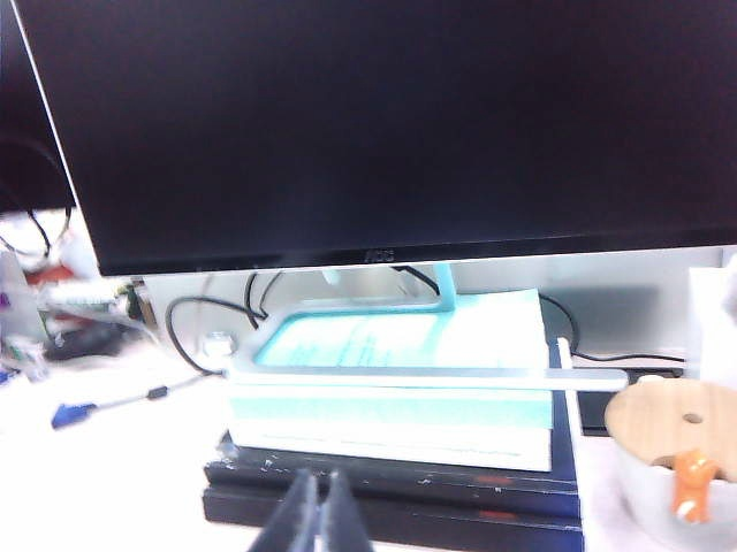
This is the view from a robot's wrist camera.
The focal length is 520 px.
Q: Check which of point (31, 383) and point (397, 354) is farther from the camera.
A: point (31, 383)
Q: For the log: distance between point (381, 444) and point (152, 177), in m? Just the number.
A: 0.286
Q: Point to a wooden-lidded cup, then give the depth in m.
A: (674, 459), 0.323 metres
